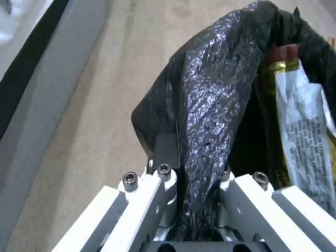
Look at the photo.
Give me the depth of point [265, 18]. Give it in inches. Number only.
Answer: 5.0
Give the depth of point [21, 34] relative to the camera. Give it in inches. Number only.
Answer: 15.6
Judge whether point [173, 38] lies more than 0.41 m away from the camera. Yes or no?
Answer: yes
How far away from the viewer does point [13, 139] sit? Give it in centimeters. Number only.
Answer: 46.1
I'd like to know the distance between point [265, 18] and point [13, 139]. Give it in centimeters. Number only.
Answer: 60.2
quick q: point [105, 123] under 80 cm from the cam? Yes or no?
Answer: yes
